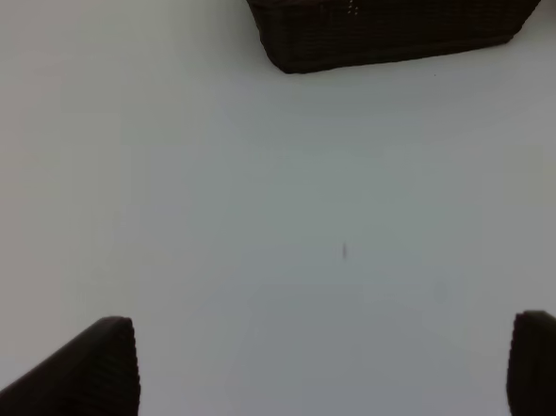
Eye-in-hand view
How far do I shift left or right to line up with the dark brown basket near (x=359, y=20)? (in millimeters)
31 right
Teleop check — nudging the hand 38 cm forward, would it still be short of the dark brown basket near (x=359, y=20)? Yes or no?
No.
